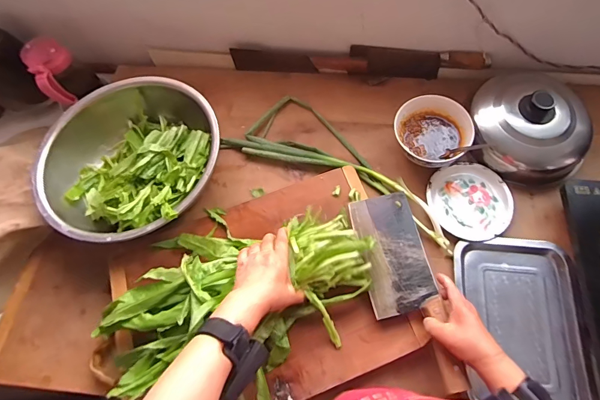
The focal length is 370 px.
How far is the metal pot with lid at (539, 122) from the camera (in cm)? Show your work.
Edges: (476, 128), (593, 129)
Real span ~ 21.6 cm
Apparent span = sqrt((593 - 476)**2 + (129 - 128)**2) = 117 px
Distance = focal length * real span / apparent span = 370 * 21.6 / 117 = 68.3 cm
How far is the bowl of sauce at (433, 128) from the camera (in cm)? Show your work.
Edges: (393, 131), (475, 131)
Real span ~ 15.2 cm
Apparent span = 475 - 393 = 82 px
Distance = focal length * real span / apparent span = 370 * 15.2 / 82 = 68.6 cm
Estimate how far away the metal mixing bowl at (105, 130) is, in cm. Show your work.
Edges: (36, 159), (217, 159)
Real span ~ 32.3 cm
Apparent span = 217 - 36 = 181 px
Distance = focal length * real span / apparent span = 370 * 32.3 / 181 = 66.0 cm
